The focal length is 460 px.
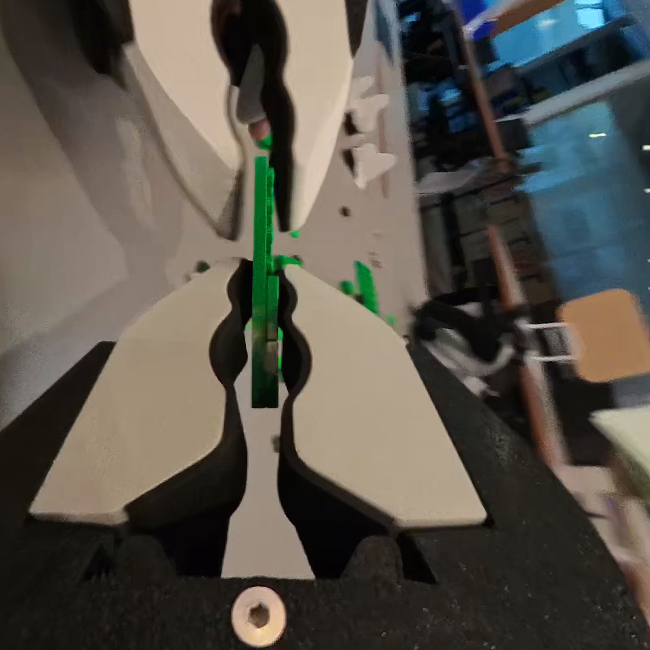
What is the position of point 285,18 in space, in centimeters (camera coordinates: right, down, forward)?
(-1.2, -8.8, 12.5)

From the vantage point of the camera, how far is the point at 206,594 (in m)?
0.051

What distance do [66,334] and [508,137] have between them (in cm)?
403.1

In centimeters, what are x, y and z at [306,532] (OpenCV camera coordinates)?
(-0.4, 3.4, 7.7)

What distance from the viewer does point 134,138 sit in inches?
7.94

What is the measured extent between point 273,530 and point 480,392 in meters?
0.353

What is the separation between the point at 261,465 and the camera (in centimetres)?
23.6

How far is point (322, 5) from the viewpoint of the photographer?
0.427ft

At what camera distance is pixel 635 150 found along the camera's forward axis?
16.015 ft

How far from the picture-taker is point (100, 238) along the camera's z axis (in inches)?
6.78

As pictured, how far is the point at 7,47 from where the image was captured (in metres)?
0.151

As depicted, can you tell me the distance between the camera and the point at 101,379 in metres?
0.080

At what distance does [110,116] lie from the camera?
19.1 centimetres

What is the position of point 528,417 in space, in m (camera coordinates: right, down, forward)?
(0.698, 0.320, 1.769)
